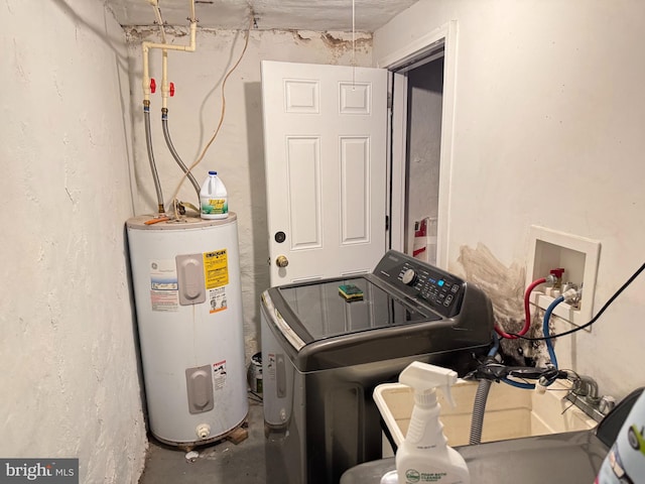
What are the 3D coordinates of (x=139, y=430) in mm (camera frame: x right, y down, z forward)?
(-876, 900, 1977)

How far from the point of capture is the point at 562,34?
1110 millimetres

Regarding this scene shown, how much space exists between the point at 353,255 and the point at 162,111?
1.27 meters

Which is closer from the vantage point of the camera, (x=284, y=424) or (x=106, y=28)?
(x=284, y=424)

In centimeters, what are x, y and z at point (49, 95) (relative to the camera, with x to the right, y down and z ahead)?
(-77, -41, 116)

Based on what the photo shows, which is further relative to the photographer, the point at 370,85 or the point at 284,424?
the point at 370,85

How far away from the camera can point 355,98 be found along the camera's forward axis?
2266mm

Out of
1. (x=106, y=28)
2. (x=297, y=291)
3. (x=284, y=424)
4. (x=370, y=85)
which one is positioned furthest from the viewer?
(x=370, y=85)

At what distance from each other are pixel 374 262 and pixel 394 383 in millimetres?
1377

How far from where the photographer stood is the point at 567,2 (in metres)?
1.09

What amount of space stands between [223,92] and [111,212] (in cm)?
104

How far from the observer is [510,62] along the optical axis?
4.33ft

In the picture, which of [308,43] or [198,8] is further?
[308,43]

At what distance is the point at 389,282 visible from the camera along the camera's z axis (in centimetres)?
156

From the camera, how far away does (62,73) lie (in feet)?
4.21

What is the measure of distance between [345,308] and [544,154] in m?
0.76

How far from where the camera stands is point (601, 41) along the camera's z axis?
3.28 feet

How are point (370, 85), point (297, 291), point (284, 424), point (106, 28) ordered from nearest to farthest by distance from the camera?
point (284, 424), point (297, 291), point (106, 28), point (370, 85)

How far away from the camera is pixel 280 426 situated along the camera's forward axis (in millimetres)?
1366

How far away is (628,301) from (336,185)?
1575 millimetres

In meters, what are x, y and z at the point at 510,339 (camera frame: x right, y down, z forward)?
(0.62, 0.32, 1.36)

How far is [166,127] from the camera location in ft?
6.81

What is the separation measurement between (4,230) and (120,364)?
101 centimetres
